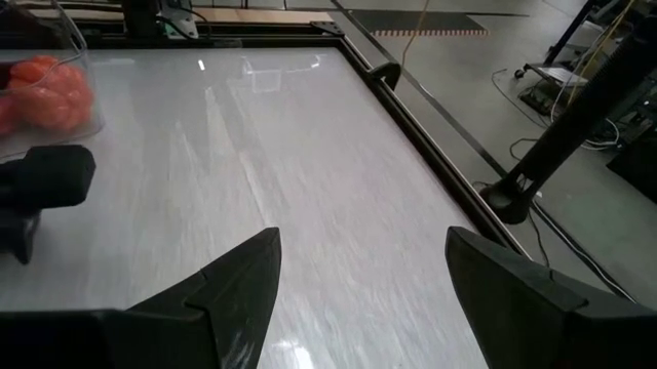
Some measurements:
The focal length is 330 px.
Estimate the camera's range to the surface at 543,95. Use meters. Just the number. 2.674
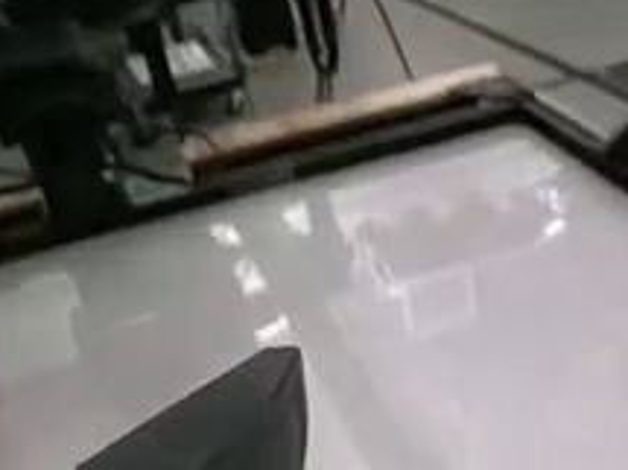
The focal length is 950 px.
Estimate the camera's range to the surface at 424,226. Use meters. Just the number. 0.659
